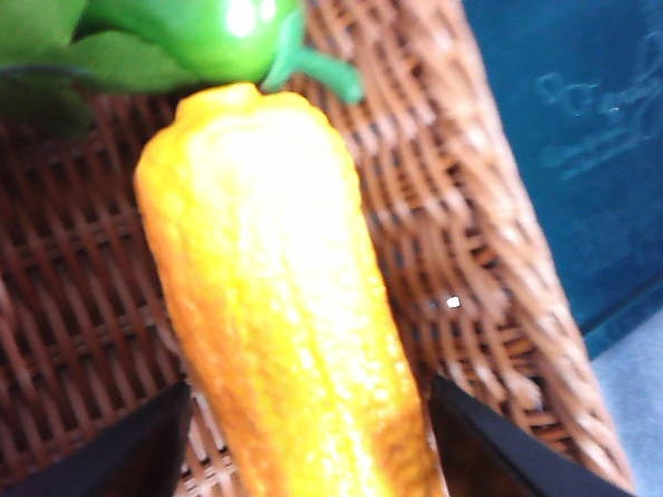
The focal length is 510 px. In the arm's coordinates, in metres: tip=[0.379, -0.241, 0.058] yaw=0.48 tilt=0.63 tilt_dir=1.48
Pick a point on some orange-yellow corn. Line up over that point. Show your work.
Orange-yellow corn: at (280, 315)
Where the gripper would land: (315, 393)
Offset right in the image ≈ -0.018 m
Offset up in the image ≈ 0.016 m
Image right, in the arm's axes = (cos(yaw), sin(yaw)) = (cos(0.48), sin(0.48)) = (0.887, 0.462)
Image up, in the arm's axes = (-sin(yaw), cos(yaw)) = (-0.462, 0.887)
Move = offset right · image right + offset up · image up = -0.018 · (0.887, 0.462) + 0.016 · (-0.462, 0.887) = (-0.023, 0.006) m
Target = tip + move = (0.379, -0.241) + (-0.023, 0.006) = (0.356, -0.235) m
Length of the move = √((-0.023)² + 0.006²) = 0.024 m
Already lined up (within 0.02 m)? 0.024 ≥ 0.02, so no
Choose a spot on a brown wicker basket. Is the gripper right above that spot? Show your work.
Brown wicker basket: at (472, 260)
Where the gripper would land: (315, 393)
Offset right in the image ≈ 0.030 m
Offset up in the image ≈ 0.029 m
Image right, in the arm's axes = (cos(yaw), sin(yaw)) = (cos(0.48), sin(0.48)) = (0.887, 0.462)
Image up, in the arm's axes = (-sin(yaw), cos(yaw)) = (-0.462, 0.887)
Move = offset right · image right + offset up · image up = 0.030 · (0.887, 0.462) + 0.029 · (-0.462, 0.887) = (0.013, 0.040) m
Target = tip + move = (0.379, -0.241) + (0.013, 0.040) = (0.392, -0.201) m
Length of the move = √(0.013² + 0.040²) = 0.042 m
Lined up (within 0.02 m)? 0.042 ≥ 0.02, so no
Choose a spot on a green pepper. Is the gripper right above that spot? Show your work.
Green pepper: at (214, 27)
Where the gripper would land: (315, 393)
Offset right in the image ≈ -0.031 m
Offset up in the image ≈ 0.072 m
Image right, in the arm's axes = (cos(yaw), sin(yaw)) = (cos(0.48), sin(0.48)) = (0.887, 0.462)
Image up, in the arm's axes = (-sin(yaw), cos(yaw)) = (-0.462, 0.887)
Move = offset right · image right + offset up · image up = -0.031 · (0.887, 0.462) + 0.072 · (-0.462, 0.887) = (-0.061, 0.050) m
Target = tip + move = (0.379, -0.241) + (-0.061, 0.050) = (0.318, -0.191) m
Length of the move = √((-0.061)² + 0.050²) = 0.079 m
Lined up (within 0.02 m)? 0.079 ≥ 0.02, so no
